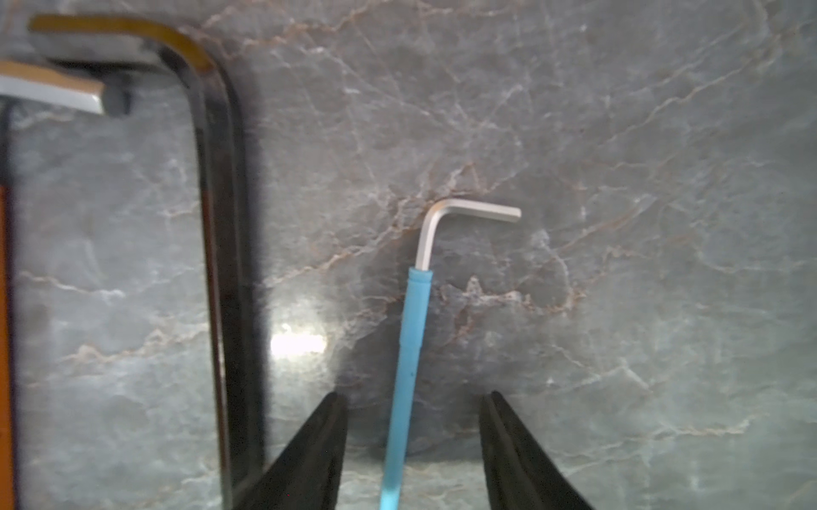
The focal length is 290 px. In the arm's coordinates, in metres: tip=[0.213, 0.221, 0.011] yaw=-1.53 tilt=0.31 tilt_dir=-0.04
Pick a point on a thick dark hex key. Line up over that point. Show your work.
Thick dark hex key: at (95, 43)
Where the gripper would land: (409, 414)
Offset right in the image ≈ -0.083 m
Offset up in the image ≈ 0.102 m
Image right, in the arm's axes = (cos(yaw), sin(yaw)) = (cos(-1.53), sin(-1.53)) = (0.041, -0.999)
Image up, in the arm's axes = (-sin(yaw), cos(yaw)) = (0.999, 0.041)
Move = offset right · image right + offset up · image up = -0.083 · (0.041, -0.999) + 0.102 · (0.999, 0.041) = (0.098, 0.087) m
Target = tip + move = (0.213, 0.221) + (0.098, 0.087) = (0.311, 0.308) m
Distance to move = √(0.098² + 0.087²) = 0.131 m
Already lined up (within 0.02 m)? 0.131 ≥ 0.02, so no
